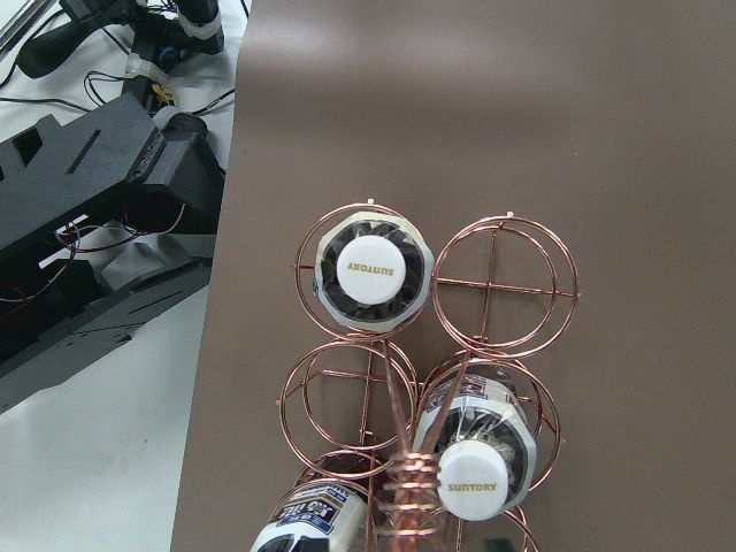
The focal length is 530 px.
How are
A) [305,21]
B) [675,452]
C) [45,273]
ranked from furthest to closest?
[45,273], [305,21], [675,452]

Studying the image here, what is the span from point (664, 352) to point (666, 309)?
0.033m

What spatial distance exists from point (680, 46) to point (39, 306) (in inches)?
23.67

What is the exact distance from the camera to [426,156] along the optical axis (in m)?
0.441

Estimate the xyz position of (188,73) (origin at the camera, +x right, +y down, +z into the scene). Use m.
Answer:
(-0.193, -0.220, 0.571)

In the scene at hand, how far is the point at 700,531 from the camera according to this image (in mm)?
415

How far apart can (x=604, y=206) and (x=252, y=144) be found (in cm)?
29.4

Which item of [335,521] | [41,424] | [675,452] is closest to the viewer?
[335,521]

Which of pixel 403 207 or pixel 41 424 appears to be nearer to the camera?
pixel 403 207

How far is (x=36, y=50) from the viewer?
21.94 inches

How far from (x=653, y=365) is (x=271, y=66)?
1.300ft

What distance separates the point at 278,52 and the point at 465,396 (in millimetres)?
335

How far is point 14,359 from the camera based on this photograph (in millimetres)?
432

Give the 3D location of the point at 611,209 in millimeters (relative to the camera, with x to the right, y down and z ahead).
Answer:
(192, -55, 424)

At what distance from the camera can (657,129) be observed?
421 mm

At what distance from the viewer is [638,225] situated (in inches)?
16.60

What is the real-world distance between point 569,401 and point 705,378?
4.11 inches

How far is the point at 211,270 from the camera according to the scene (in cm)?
48.1

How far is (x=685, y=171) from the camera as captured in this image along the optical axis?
16.45 inches

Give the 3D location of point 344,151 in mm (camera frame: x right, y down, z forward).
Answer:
(-20, -107, 449)

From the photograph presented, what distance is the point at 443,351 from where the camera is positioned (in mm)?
438

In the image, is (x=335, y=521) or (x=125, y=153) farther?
(x=125, y=153)
